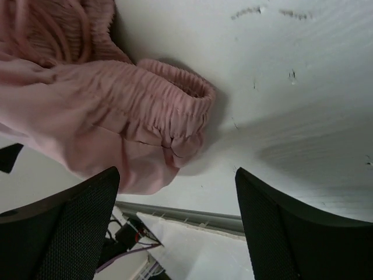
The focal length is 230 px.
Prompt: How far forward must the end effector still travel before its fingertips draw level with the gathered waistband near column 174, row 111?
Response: Around 0.023 m

